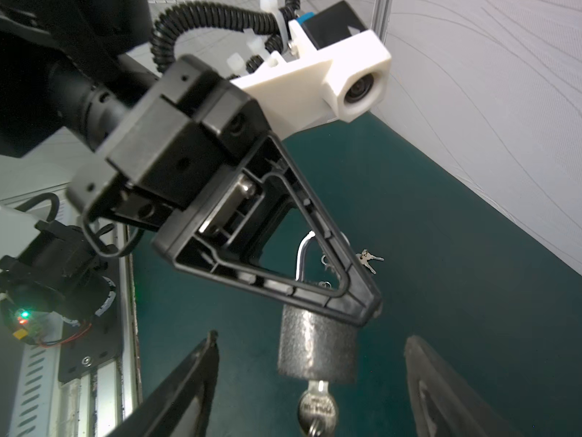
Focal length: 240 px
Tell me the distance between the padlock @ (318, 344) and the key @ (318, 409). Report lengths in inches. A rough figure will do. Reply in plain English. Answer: About 1 inch, straight-line.
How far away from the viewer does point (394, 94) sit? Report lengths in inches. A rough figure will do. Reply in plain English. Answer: Roughly 27 inches from the viewpoint.
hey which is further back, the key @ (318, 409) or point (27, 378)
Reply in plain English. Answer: It would be point (27, 378).
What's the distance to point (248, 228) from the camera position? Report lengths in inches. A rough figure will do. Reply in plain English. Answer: Point (248, 228) sits about 4 inches away.
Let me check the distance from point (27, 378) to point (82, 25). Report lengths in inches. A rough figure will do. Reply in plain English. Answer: Approximately 18 inches.
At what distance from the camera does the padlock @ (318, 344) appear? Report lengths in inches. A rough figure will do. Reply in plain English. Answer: Depth: 4 inches.
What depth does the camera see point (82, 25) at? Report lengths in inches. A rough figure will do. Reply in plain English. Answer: Maybe 4 inches.
